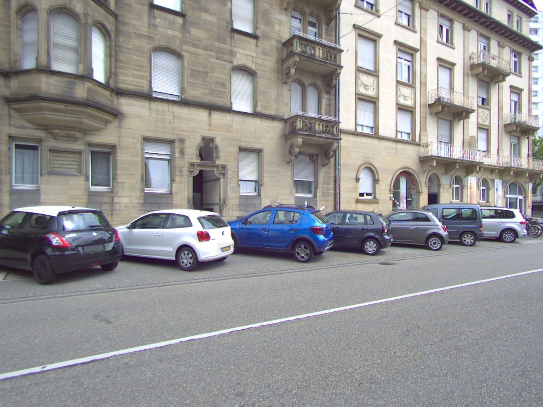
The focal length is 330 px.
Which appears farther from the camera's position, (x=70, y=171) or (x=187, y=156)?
(x=187, y=156)

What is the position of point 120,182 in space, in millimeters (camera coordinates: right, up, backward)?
(-5832, 761, -12899)

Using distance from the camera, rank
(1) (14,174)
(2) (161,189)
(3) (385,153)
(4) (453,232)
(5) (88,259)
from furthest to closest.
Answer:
(3) (385,153)
(4) (453,232)
(2) (161,189)
(1) (14,174)
(5) (88,259)

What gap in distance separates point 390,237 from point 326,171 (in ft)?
22.3

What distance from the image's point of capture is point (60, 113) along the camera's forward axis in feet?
36.6

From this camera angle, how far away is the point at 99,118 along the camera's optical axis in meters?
12.3

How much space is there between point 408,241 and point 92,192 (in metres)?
13.0

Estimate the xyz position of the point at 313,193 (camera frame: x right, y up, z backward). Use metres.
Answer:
(2.25, 0.51, -17.90)

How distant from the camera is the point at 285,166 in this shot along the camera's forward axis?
16806mm

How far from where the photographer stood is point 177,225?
27.8 feet

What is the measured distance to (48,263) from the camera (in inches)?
262

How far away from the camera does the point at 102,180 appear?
43.1 ft

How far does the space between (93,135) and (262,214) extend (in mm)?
6900

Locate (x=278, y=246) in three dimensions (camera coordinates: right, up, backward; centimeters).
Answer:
(22, -128, -1030)

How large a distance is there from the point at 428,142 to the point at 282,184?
40.6ft

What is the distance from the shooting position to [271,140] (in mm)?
16387

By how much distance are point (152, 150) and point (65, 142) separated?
3120 millimetres

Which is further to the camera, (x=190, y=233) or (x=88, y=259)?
(x=190, y=233)

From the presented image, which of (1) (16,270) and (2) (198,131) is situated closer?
(1) (16,270)

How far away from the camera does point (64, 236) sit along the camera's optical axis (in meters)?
6.74

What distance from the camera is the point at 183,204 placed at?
46.4 ft

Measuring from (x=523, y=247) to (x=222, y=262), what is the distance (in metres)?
12.3

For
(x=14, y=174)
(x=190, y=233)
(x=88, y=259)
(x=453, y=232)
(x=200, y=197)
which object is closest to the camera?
(x=88, y=259)
